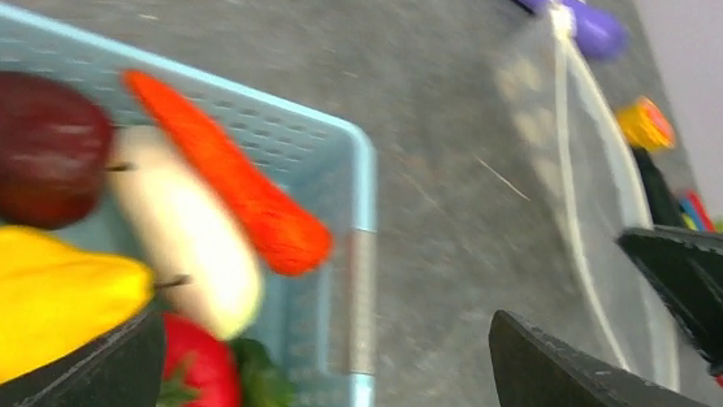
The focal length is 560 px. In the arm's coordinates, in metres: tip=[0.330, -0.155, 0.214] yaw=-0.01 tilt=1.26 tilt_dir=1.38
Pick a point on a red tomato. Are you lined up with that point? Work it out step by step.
Red tomato: at (200, 386)
Where the gripper would land, going straight down: (184, 375)
Error right in the image: about 0.008 m
Error up in the image: about -0.005 m
Image right, in the arm's axes = (cos(yaw), sin(yaw)) = (cos(-0.01), sin(-0.01)) = (1.000, -0.010)
Image up, in the arm's axes = (-sin(yaw), cos(yaw)) = (0.010, 1.000)
Move = error right * image right + error up * image up = 0.008 * (1.000, -0.010) + (-0.005) * (0.010, 1.000) = (0.008, -0.005) m
Target = tip + move = (0.330, -0.155) + (0.008, -0.005) = (0.338, -0.160) m
Distance to move = sqrt(0.008^2 + (-0.005)^2) = 0.009 m
Lined up (within 0.02 m)? 0.009 < 0.02, so yes
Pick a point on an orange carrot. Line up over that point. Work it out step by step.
Orange carrot: at (289, 234)
Where the gripper would land, going straight down: (184, 375)
Error right in the image: about 0.050 m
Error up in the image: about 0.078 m
Image right, in the arm's axes = (cos(yaw), sin(yaw)) = (cos(-0.01), sin(-0.01)) = (1.000, -0.010)
Image up, in the arm's axes = (-sin(yaw), cos(yaw)) = (0.010, 1.000)
Move = error right * image right + error up * image up = 0.050 * (1.000, -0.010) + 0.078 * (0.010, 1.000) = (0.051, 0.077) m
Target = tip + move = (0.330, -0.155) + (0.051, 0.077) = (0.381, -0.078) m
Distance to move = sqrt(0.051^2 + 0.077^2) = 0.092 m
Already lined up (within 0.02 m)? 0.092 >= 0.02, so no
